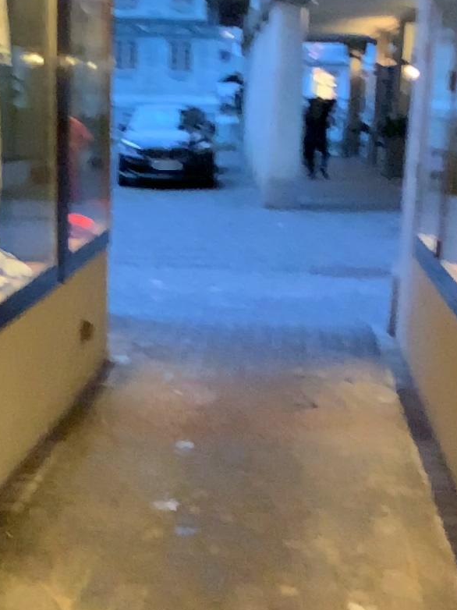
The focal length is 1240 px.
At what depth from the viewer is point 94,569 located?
334cm

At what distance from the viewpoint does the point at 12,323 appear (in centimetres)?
410

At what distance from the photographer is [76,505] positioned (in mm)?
3884

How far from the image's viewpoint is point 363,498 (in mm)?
3957

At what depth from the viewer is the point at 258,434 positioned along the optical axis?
464 centimetres

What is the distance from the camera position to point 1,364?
3.96 meters
